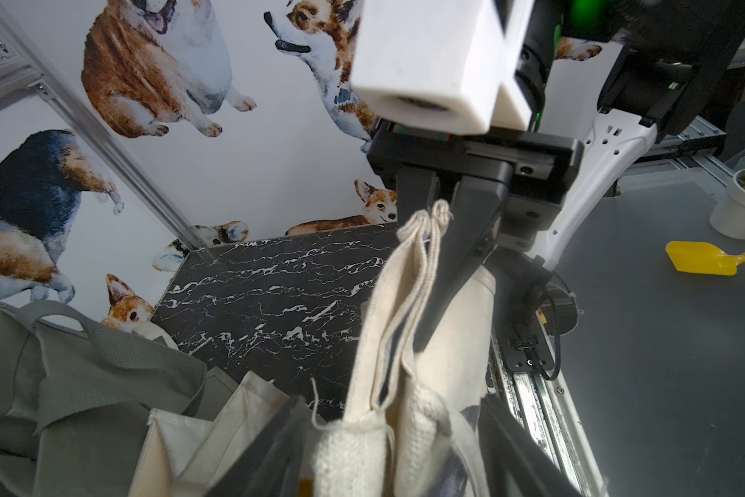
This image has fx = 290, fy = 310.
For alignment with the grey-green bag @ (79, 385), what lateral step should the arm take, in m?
About 0.253 m to the left.
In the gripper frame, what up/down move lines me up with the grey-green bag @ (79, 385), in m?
Move the gripper 0.106 m down.
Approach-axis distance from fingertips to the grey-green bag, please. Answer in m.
About 0.095 m.
